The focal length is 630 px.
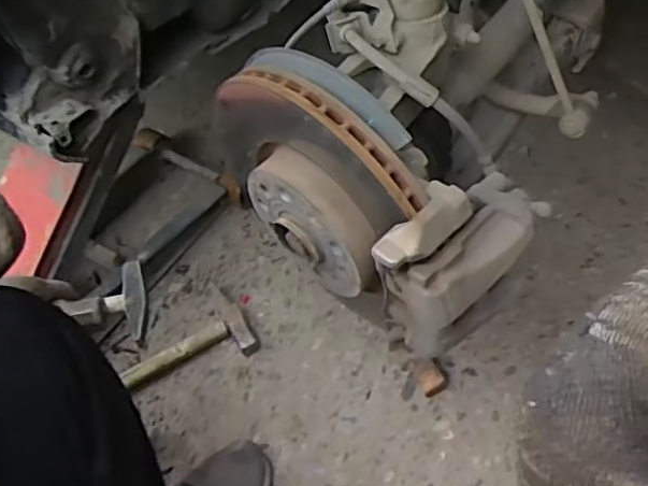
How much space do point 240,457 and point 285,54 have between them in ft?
1.698

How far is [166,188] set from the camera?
1054 mm

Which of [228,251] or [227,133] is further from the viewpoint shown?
[228,251]

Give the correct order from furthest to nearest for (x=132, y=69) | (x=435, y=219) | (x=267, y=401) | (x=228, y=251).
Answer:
1. (x=228, y=251)
2. (x=267, y=401)
3. (x=132, y=69)
4. (x=435, y=219)

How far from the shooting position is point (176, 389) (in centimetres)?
91.1

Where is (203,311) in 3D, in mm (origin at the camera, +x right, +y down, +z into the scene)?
(-180, 103, 981)

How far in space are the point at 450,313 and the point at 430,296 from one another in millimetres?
30

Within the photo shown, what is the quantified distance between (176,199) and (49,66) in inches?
16.65

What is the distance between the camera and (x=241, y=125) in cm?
60.2

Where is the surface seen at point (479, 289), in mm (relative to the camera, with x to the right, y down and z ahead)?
(130, 39, 519)

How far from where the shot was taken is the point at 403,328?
583 mm

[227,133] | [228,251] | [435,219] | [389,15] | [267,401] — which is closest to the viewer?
[435,219]

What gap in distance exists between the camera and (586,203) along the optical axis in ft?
3.370

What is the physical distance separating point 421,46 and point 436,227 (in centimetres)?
17.2

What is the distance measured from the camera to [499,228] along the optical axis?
52.1 centimetres

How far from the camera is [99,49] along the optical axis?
0.701 metres

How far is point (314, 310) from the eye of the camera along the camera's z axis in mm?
969

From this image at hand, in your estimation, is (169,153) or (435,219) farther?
(169,153)

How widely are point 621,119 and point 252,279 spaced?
0.674 m

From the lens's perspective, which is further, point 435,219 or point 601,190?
point 601,190

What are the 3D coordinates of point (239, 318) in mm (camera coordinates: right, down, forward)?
(-124, 112, 953)

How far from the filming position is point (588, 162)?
1054 millimetres

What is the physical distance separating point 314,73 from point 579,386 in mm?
370
